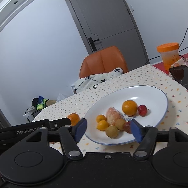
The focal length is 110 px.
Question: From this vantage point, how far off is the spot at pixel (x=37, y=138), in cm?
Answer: 7.9 cm

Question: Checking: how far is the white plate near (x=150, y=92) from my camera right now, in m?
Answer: 0.265 m

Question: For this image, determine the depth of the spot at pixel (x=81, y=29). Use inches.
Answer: 61.0 in

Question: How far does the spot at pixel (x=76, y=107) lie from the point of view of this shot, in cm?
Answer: 47.8 cm

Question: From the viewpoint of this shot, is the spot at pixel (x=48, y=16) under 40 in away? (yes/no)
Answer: No

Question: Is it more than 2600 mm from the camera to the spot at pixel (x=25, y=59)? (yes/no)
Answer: No

